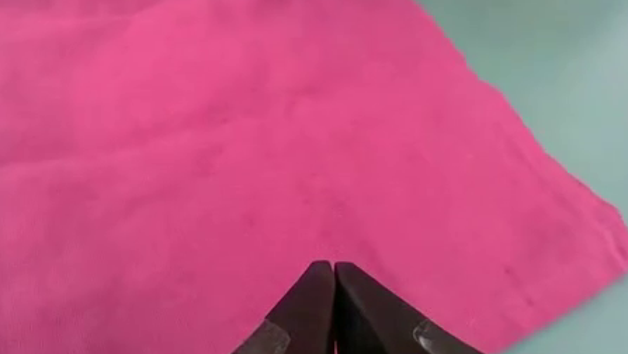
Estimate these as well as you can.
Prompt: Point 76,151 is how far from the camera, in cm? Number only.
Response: 17.8

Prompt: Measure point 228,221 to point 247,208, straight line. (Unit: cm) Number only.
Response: 1.0

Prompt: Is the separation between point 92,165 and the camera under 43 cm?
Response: Yep.

